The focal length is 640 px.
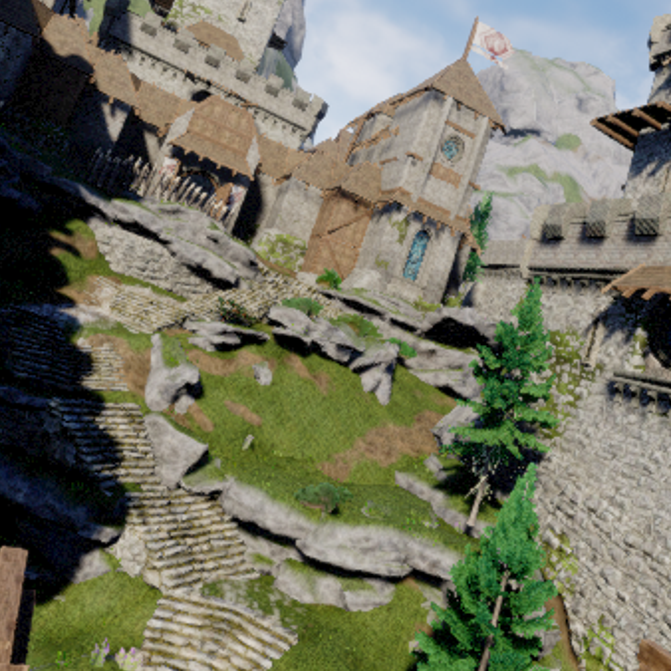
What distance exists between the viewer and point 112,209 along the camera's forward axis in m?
35.2

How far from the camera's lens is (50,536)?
2259 centimetres

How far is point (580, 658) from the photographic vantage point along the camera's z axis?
2340 centimetres

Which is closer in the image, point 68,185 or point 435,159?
point 68,185

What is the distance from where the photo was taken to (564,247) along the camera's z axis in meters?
30.7

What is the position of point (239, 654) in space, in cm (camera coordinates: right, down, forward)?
(-261, 893, 2048)

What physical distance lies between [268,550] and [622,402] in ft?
48.8

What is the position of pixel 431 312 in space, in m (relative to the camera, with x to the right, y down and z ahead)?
(6.53, -1.74, 42.17)

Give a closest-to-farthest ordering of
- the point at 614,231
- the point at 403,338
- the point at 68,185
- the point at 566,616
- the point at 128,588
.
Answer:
the point at 128,588
the point at 566,616
the point at 614,231
the point at 68,185
the point at 403,338

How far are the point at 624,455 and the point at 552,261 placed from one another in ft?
34.5

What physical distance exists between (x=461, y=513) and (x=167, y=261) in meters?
20.8

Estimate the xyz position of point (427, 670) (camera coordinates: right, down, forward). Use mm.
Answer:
(2487, 8358, 17703)

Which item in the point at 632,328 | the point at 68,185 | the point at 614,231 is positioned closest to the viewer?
the point at 632,328

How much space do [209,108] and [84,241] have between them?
51.1 ft

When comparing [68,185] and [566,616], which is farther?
[68,185]

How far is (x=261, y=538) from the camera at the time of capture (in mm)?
25334

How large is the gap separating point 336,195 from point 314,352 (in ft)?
50.7

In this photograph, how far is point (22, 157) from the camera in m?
32.0

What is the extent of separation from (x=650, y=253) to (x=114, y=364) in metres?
23.2

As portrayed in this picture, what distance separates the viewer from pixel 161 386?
2811cm

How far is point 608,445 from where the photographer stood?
25783 mm

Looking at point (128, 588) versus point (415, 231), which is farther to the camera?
point (415, 231)

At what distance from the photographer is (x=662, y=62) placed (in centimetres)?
3506
